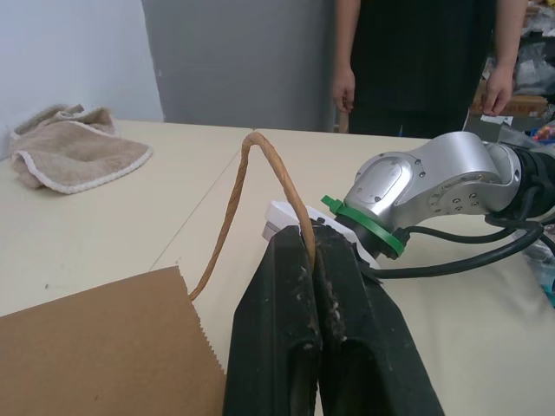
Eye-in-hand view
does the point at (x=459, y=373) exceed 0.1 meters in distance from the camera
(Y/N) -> Y
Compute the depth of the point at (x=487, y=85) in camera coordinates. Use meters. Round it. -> Close to 0.85 meters.
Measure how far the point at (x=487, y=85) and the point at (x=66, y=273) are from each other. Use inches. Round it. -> roughly 39 inches
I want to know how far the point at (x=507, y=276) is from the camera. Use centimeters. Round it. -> 33 centimeters or so.
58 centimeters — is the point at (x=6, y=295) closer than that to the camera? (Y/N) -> Y
